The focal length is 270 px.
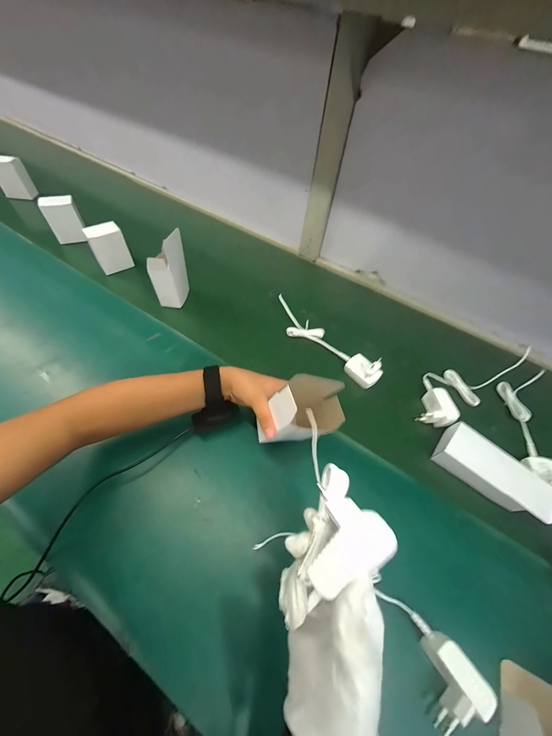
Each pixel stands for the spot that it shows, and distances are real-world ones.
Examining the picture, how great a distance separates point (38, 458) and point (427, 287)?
0.682 m

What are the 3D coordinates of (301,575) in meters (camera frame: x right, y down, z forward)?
(0.019, 0.154, 0.199)

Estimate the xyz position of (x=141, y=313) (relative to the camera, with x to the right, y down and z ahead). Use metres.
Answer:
(-0.272, -0.111, 0.541)

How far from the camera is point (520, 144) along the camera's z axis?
1.336ft

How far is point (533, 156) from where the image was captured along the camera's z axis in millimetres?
408

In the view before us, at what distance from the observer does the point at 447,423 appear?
44.3 cm

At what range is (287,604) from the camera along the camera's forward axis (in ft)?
0.639

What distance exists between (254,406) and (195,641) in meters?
0.260

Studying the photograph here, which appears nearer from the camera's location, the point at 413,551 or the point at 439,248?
the point at 413,551

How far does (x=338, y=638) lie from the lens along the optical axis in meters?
0.166

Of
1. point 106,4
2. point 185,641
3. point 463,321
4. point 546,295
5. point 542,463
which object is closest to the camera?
point 185,641

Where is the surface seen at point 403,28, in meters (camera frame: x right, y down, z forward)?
(0.185, -0.493, 0.390)

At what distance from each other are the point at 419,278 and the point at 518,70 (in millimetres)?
297

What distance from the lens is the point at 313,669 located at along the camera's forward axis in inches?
7.16

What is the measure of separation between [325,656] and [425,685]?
0.723 ft

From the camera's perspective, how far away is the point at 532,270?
46.7cm

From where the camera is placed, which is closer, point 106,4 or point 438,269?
point 438,269

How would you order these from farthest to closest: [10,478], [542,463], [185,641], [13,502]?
[542,463]
[13,502]
[185,641]
[10,478]

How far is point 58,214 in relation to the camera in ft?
2.049

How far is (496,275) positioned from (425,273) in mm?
118

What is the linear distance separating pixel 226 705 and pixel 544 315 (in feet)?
2.352

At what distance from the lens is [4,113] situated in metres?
1.104

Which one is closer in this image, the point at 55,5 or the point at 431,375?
the point at 431,375
